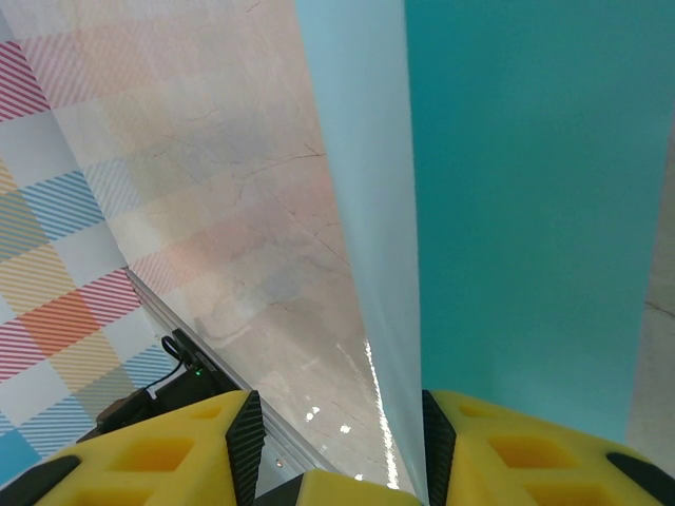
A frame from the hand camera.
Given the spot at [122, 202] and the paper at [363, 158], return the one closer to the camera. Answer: The paper at [363, 158].
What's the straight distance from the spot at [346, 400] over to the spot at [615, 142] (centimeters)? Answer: 19.8 centimeters.
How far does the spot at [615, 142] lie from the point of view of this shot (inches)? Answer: 3.1 inches.
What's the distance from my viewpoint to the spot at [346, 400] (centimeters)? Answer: 23.9 centimeters.
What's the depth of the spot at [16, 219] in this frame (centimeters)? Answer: 58.4 centimeters.
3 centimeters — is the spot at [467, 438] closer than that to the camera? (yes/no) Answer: No.
